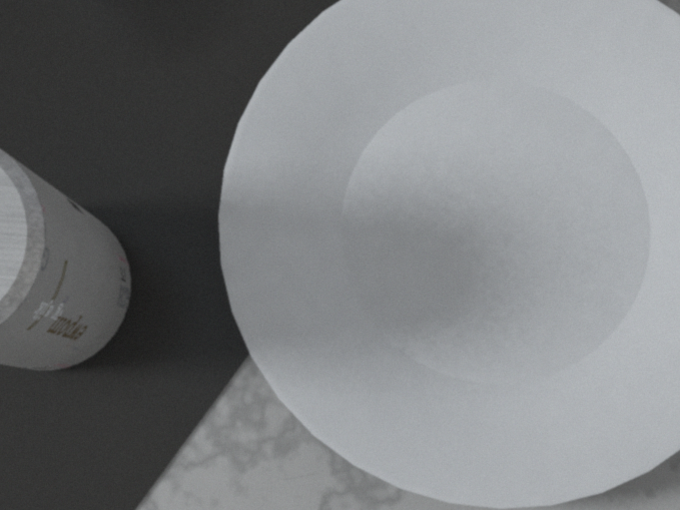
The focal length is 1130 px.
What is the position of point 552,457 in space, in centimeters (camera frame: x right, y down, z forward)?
(7.9, 7.5, 41.7)

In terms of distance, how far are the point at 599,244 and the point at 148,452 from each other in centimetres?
19.5

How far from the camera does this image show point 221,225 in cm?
42.9

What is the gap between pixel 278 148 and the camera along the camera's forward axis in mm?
440

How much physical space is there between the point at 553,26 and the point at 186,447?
22.1 cm

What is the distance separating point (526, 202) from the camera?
0.445m

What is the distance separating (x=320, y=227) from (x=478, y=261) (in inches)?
2.52

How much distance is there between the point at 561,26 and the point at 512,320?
0.389 feet

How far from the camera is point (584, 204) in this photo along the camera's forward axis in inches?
17.49

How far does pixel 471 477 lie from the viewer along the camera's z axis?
0.414 m

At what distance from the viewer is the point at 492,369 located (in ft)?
1.430

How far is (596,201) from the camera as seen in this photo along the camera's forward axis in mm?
444

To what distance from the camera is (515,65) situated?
452mm

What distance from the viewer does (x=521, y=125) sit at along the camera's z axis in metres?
0.450

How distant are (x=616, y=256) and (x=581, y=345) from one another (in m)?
0.038

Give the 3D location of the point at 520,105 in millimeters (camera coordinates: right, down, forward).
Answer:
(73, -60, 452)

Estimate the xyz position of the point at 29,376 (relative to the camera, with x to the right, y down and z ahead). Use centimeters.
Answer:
(-12.3, 4.8, 44.7)
